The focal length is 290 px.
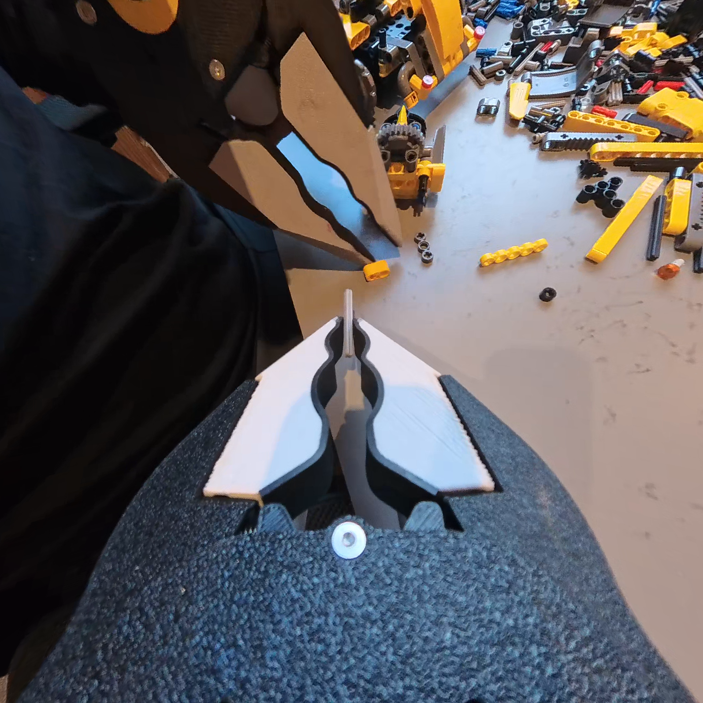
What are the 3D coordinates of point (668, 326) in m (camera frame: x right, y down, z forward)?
(0.166, -0.013, 0.155)

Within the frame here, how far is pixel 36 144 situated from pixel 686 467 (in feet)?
1.338

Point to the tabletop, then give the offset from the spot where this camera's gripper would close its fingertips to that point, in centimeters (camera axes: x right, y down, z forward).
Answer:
(494, 380), offset (7.7, 3.0, 0.5)

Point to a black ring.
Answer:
(547,293)

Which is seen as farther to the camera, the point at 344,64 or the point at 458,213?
the point at 458,213

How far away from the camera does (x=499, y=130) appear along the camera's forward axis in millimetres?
221

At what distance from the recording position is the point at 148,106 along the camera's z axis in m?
0.120

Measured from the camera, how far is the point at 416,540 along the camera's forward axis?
52 mm

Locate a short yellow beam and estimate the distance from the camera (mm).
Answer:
(513,252), 175 mm

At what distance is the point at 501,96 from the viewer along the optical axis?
23.4 centimetres

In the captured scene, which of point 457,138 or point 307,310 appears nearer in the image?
point 307,310

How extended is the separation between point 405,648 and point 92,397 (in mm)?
202

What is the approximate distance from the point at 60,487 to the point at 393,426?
211 mm

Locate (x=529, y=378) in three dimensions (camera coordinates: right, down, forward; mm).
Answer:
(94, 14, 155)

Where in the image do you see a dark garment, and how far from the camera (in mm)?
(114, 304), 176 mm

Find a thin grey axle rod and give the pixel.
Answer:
(348, 323)

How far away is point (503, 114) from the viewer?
0.226 meters

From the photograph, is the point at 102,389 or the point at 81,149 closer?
the point at 102,389

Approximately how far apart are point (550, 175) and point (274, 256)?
0.245 meters

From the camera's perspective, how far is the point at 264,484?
6.4 cm

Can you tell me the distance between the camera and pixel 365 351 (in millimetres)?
112

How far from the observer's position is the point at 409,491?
0.220 feet
